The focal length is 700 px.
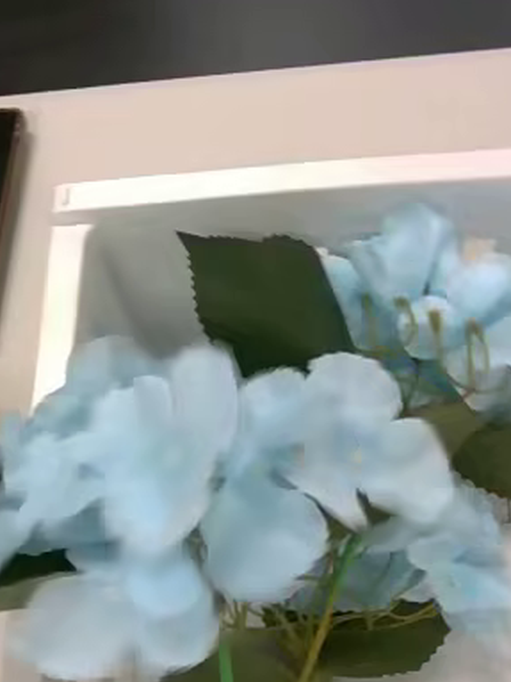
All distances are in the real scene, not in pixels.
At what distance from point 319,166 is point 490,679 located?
0.799 feet

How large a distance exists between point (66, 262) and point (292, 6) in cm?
144.1

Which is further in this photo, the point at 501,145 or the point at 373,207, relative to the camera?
the point at 501,145

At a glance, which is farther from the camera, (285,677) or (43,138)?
(43,138)

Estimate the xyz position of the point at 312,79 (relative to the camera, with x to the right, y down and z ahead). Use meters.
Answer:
(0.037, -0.171, 0.486)

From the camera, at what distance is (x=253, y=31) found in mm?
1556

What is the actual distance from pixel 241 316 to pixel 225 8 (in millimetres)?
1501

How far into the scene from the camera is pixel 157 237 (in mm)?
323

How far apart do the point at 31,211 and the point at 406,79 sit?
258 millimetres

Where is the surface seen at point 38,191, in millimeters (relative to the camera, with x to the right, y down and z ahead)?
(-144, -98, 471)

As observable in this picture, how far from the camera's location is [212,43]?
5.085 feet

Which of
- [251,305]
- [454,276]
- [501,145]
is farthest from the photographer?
[501,145]

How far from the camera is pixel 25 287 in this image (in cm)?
43.9

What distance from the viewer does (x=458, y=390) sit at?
0.958ft

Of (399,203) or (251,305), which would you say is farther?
(399,203)

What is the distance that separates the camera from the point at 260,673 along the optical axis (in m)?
0.304

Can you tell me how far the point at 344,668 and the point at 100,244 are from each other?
0.221 meters

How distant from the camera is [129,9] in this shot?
5.291 feet

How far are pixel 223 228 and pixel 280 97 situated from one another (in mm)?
199

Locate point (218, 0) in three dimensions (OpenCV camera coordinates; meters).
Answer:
(-0.084, -0.728, 1.600)

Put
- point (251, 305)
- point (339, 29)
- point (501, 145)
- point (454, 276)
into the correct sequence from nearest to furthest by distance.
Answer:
1. point (251, 305)
2. point (454, 276)
3. point (501, 145)
4. point (339, 29)

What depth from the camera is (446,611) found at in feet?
0.936

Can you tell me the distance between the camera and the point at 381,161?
304mm
